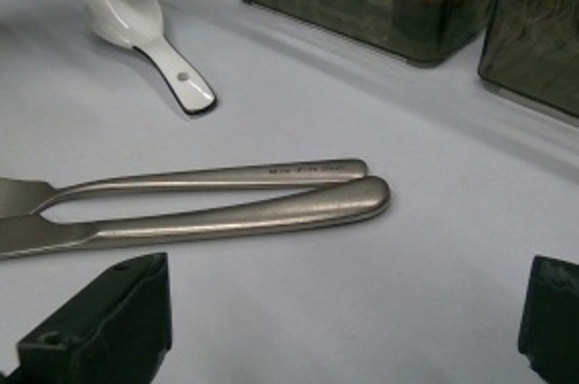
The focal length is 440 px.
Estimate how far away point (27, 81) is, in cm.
25.0
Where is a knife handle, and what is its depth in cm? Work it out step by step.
Location: (347, 203)
Endpoints: (81, 245), (389, 194)
Size in pixels = sqrt((389 - 81)^2 + (245 - 194)^2) = 312 px
True size ≈ 11.3 cm
Distance from the camera = focal length * true size / size in pixels = 440 * 11.3 / 312 = 15.9 cm
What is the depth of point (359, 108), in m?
0.20
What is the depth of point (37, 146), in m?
0.21
